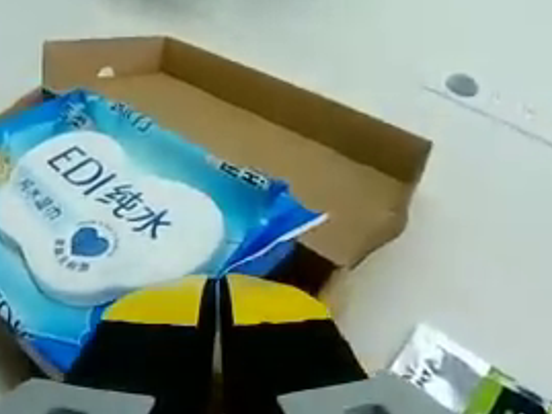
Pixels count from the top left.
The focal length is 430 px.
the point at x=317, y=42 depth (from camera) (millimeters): 511
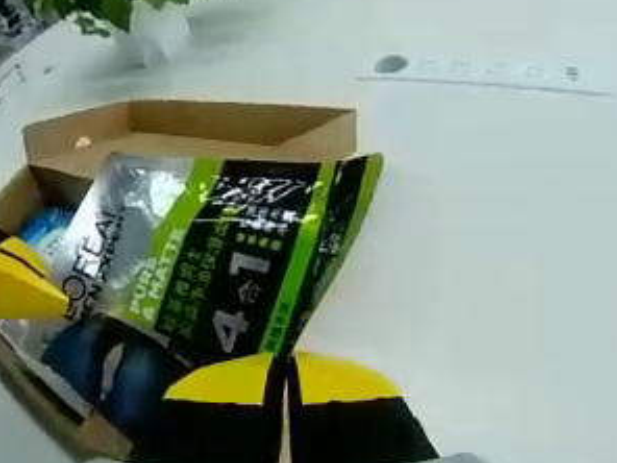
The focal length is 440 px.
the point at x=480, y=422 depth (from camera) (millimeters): 217
